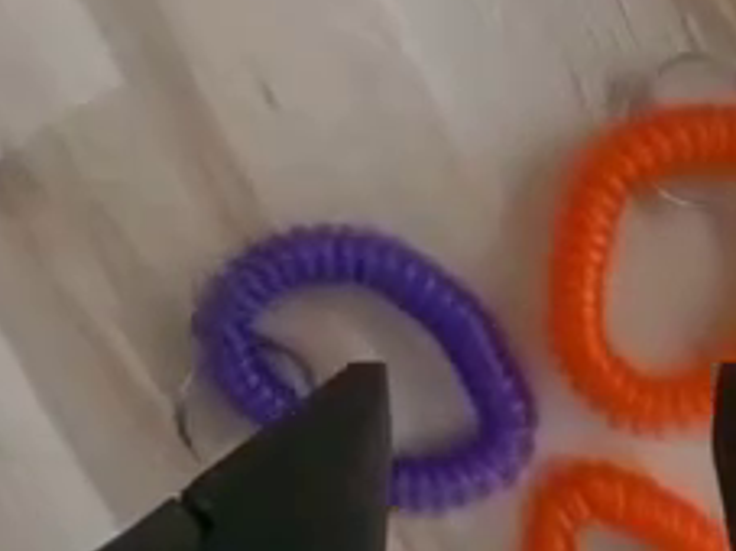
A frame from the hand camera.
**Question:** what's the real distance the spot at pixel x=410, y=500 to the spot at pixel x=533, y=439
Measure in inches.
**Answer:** My estimate is 0.9in.

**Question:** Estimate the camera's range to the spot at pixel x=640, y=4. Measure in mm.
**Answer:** Roughly 166mm from the viewpoint.

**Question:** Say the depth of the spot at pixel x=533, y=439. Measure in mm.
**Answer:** The camera is 175mm from the spot at pixel x=533, y=439.

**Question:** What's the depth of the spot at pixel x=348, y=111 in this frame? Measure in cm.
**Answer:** The depth is 17.7cm.

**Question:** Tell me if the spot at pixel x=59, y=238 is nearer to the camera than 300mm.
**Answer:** yep

